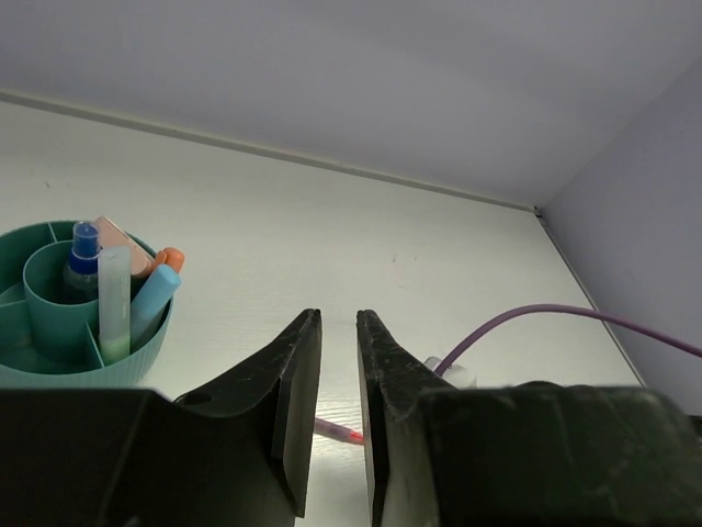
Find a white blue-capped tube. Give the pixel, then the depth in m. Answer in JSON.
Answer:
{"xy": [114, 296], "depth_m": 0.310}

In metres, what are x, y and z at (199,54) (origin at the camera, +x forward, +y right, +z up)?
(0.588, -0.214, 0.297)

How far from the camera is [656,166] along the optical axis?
2.703 ft

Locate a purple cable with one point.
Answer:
[548,309]

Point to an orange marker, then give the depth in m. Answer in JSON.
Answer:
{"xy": [171, 261], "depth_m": 0.359}

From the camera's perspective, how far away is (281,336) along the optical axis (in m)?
0.114

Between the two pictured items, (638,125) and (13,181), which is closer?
(13,181)

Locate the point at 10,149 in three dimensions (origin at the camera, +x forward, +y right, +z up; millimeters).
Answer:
(494, -400, 140)

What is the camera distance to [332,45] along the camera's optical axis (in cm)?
62.0

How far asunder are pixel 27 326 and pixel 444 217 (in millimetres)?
656

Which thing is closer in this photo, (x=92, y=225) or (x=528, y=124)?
(x=92, y=225)

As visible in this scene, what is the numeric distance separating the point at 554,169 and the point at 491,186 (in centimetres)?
14.5

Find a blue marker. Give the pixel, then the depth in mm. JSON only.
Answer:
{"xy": [153, 302], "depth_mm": 338}

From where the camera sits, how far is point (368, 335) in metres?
0.113

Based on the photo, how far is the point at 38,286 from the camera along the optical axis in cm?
31.9

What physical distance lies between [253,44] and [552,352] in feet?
2.151

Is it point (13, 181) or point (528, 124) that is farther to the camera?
point (528, 124)

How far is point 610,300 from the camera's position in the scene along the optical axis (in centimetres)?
88.4

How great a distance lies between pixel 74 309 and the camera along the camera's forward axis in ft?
1.004

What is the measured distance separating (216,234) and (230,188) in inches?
3.74

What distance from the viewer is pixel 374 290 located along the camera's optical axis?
611 mm
